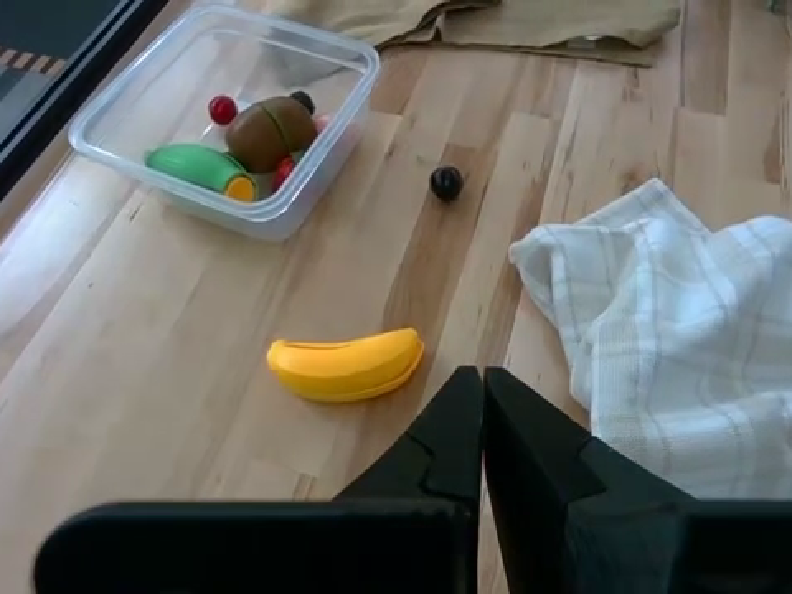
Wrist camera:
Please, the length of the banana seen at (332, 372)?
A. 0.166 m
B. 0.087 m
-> B.
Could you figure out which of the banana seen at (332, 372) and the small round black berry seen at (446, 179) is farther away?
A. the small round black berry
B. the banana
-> A.
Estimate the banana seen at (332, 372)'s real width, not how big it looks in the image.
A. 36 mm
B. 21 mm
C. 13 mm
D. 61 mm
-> A.
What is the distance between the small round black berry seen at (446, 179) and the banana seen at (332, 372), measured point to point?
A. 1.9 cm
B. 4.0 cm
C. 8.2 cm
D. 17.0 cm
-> D.
